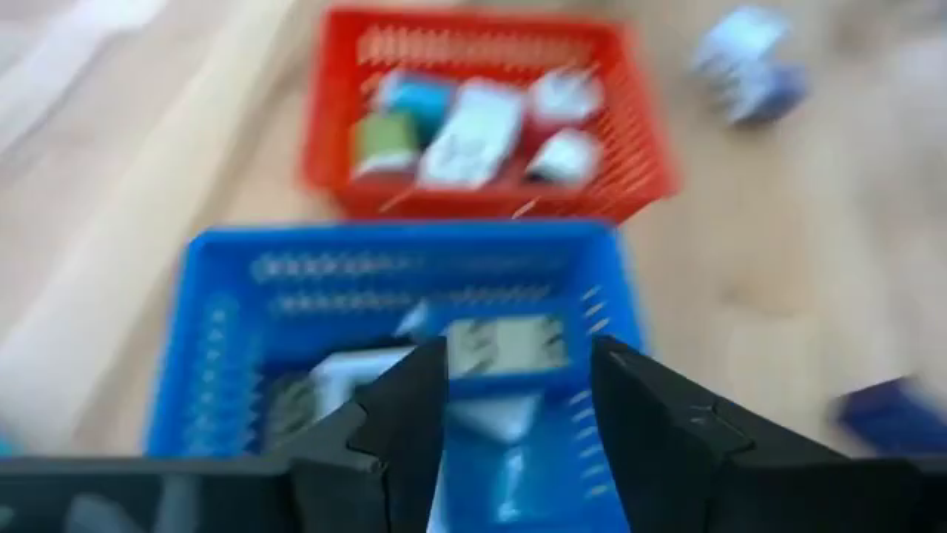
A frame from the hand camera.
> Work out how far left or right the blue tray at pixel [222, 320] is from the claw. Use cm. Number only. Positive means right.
-10.0
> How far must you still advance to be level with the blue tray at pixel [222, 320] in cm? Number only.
5.4
